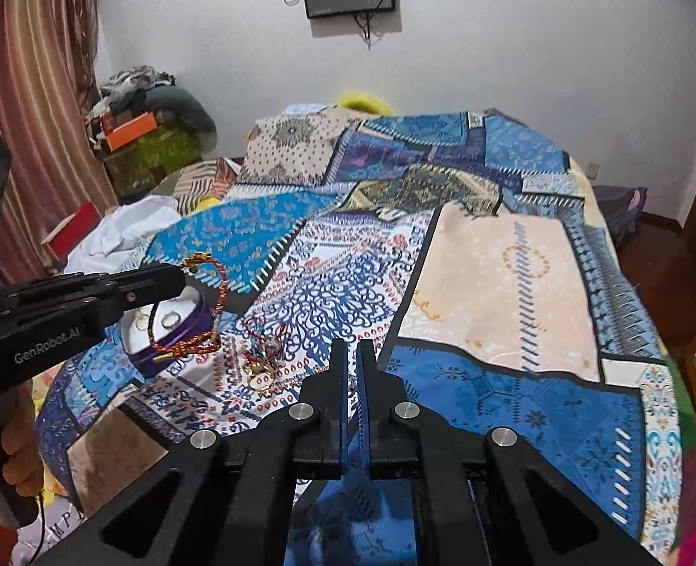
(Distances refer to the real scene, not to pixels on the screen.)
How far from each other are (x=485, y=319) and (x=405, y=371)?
8.6 centimetres

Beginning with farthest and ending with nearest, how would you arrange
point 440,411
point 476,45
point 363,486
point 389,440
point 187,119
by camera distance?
point 187,119 > point 476,45 > point 440,411 > point 363,486 > point 389,440

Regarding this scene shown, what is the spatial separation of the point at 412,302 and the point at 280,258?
0.563 feet

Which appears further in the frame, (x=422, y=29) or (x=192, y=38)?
(x=192, y=38)

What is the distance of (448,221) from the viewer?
0.313m

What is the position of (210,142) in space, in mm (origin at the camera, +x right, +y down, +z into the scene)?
(-841, -855, 1633)

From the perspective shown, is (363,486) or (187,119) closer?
(363,486)

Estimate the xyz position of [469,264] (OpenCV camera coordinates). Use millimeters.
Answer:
(114, -17, 277)

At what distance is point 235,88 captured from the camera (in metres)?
1.364

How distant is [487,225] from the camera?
0.329 m

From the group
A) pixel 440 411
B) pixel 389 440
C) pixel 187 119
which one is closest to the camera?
pixel 389 440

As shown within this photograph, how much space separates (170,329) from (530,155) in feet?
2.372

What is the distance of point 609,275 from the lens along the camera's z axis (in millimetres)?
243

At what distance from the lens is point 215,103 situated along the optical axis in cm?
144.1

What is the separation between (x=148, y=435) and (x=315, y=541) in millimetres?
125

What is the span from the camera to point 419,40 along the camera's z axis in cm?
103.5

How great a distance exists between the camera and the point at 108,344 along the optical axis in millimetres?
284

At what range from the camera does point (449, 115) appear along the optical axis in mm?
729

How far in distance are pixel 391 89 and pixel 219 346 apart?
142.1 centimetres

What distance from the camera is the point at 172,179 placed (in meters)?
1.078

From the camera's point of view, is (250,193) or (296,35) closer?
(250,193)

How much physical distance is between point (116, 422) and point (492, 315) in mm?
301

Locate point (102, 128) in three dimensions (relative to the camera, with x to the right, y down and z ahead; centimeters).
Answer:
(-136.4, -84.1, 116.5)
